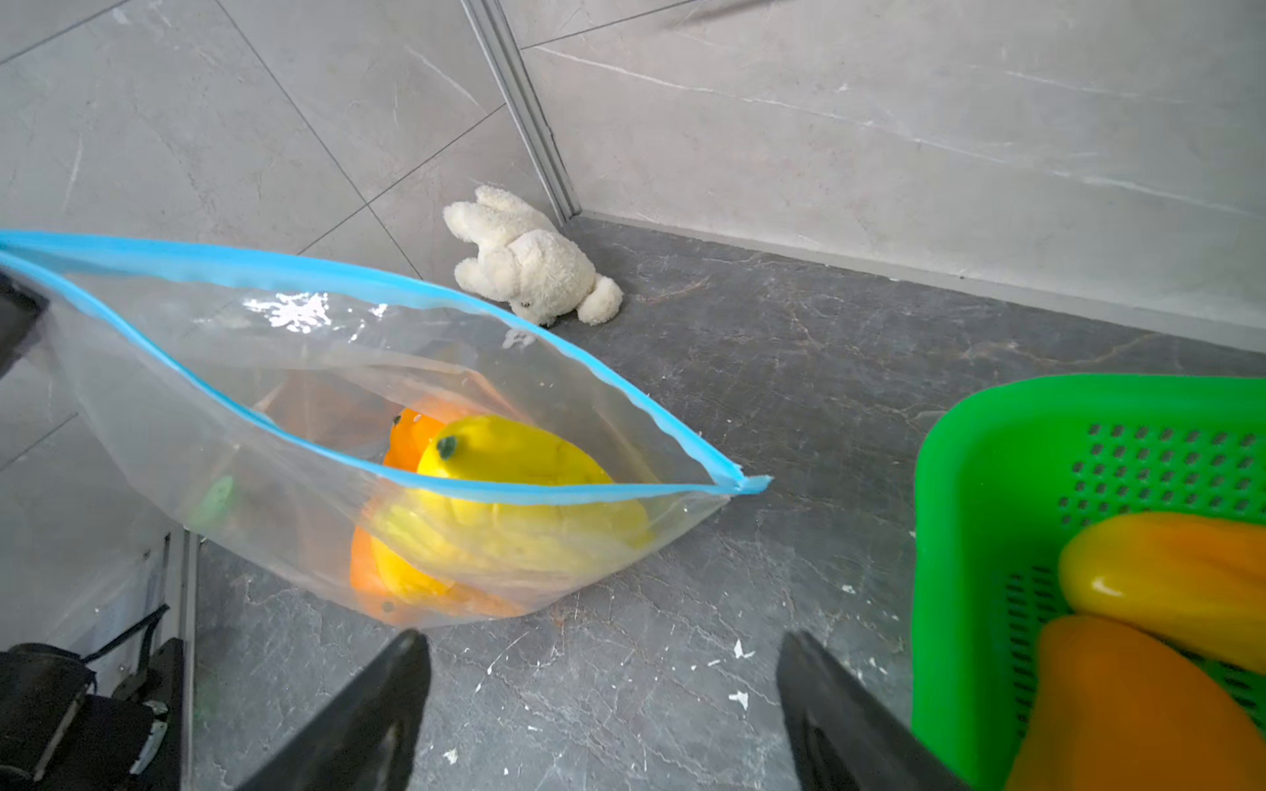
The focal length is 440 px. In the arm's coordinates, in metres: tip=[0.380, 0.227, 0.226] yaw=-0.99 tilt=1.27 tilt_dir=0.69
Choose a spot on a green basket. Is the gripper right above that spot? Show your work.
Green basket: pixel (1052, 454)
Going straight down, the gripper lands at: (743, 786)
Gap right in the picture ≈ 0.178 m
Gap up in the picture ≈ 0.103 m
Picture right, in the arm's axes = (cos(yaw), sin(yaw)) = (cos(-0.99), sin(-0.99)) = (0.549, -0.836)
Picture up, in the arm's axes = (-sin(yaw), cos(yaw)) = (0.836, 0.549)
Move = gap right · picture right + gap up · picture up = 0.178 · (0.549, -0.836) + 0.103 · (0.836, 0.549) = (0.184, -0.092) m
Goal = tip + move = (0.380, 0.227) + (0.184, -0.092) = (0.564, 0.135) m
Distance to move = √(0.184² + (-0.092)²) = 0.206 m
Lined up (within 0.02 m)? 0.206 ≥ 0.02, so no
